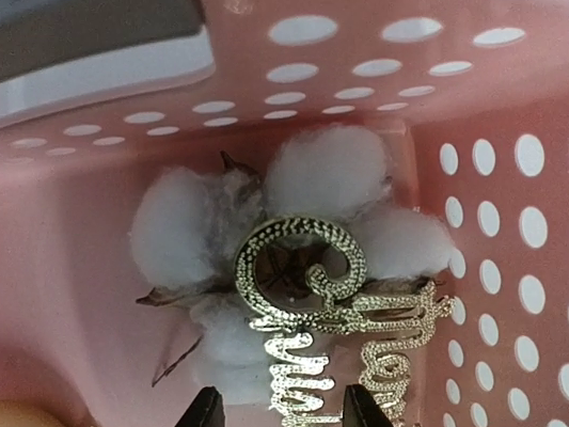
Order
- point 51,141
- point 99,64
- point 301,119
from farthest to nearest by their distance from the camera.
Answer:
point 301,119
point 51,141
point 99,64

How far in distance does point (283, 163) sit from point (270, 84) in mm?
30

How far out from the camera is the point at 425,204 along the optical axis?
111mm

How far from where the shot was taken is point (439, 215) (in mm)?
104

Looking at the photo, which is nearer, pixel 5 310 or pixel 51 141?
pixel 51 141

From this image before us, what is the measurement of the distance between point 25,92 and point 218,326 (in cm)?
7.0

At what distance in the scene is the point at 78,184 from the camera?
10.4 cm

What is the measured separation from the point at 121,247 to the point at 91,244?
1.1 centimetres

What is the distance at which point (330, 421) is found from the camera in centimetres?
10.6

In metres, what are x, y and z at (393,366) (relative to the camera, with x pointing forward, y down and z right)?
(0.103, 0.047, 0.034)

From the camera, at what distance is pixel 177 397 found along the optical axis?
0.113 m

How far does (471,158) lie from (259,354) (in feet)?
0.246

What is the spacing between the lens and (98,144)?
0.289 feet

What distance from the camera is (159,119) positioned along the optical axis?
0.074 metres

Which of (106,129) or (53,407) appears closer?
(106,129)

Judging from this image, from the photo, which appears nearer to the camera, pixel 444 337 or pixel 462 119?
pixel 462 119

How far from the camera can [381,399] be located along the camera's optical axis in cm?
10.5

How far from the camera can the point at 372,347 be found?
3.86 inches

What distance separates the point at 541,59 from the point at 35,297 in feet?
0.501

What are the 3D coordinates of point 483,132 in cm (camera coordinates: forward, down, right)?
(7.7, -1.9, 4.7)

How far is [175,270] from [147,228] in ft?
0.042

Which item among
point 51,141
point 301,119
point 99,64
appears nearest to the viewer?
point 99,64

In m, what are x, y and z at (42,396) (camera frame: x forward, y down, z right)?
(0.108, 0.070, -0.094)
